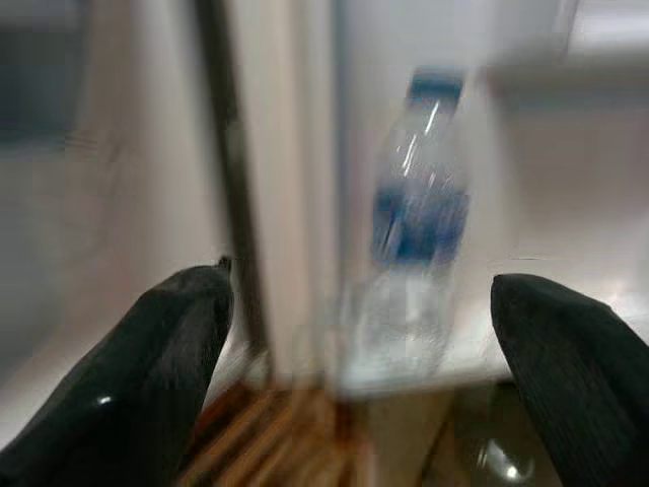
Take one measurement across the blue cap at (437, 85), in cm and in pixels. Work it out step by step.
Real size ≈ 3.4 cm
Endpoints: (411, 83), (461, 87)
Size in pixels = √((461 − 411)² + (87 − 83)²) = 50 px
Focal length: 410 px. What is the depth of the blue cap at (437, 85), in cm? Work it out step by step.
Distance from the camera = focal length × real size / size in pixels = 410 × 3.4 / 50 = 27.9 cm
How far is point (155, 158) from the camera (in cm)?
32.9
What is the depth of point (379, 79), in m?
0.265
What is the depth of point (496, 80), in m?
0.272
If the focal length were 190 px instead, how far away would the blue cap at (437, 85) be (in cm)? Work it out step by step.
Distance from the camera = focal length × real size / size in pixels = 190 × 3.4 / 50 = 12.9 cm
